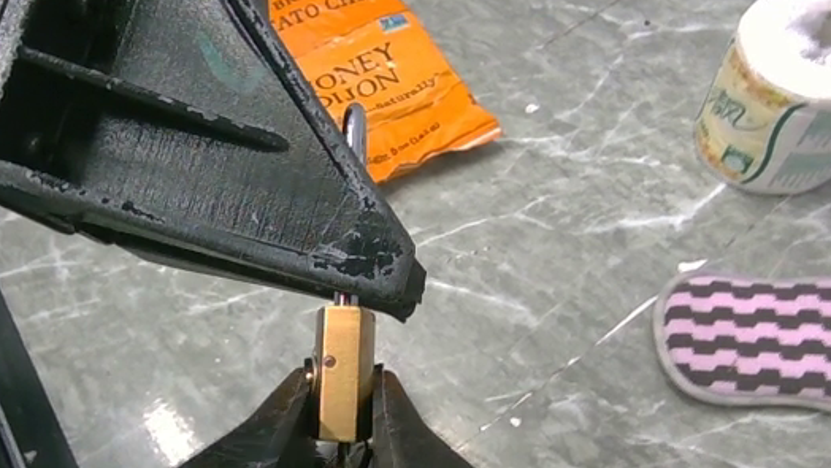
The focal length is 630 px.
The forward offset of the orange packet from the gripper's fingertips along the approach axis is 16.4 inches.
